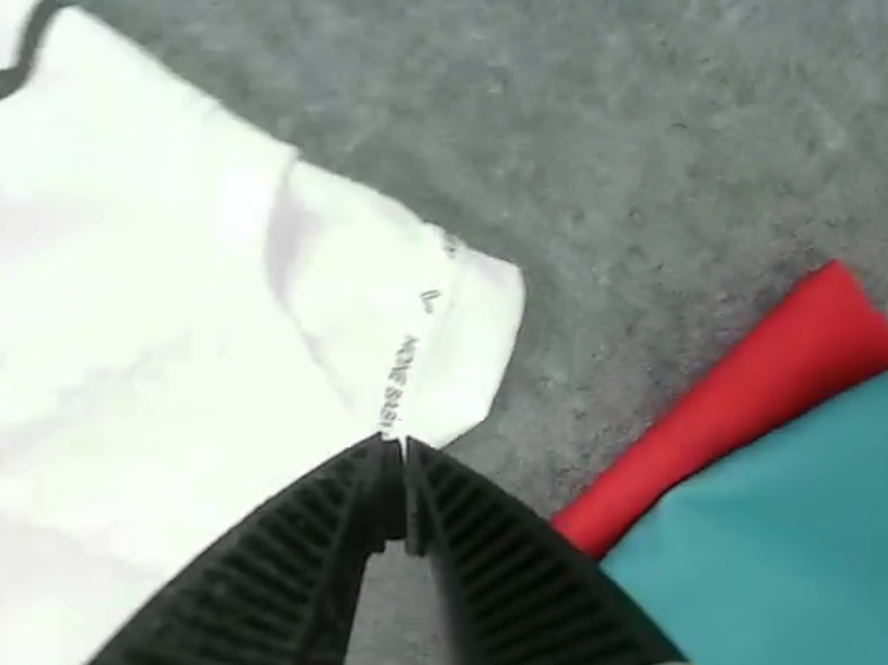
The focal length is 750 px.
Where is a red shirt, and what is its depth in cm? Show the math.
Location: (740, 408)
Edge pixels: (584, 490), (875, 309)
Size in pixels = √((875 − 584)² + (490 − 309)²) = 343 px
Real size ≈ 8.7 cm
Depth = focal length × real size / size in pixels = 750 × 8.7 / 343 = 19.0 cm
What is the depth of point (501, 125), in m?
0.181
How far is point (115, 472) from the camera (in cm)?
20.6
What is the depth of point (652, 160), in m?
0.185
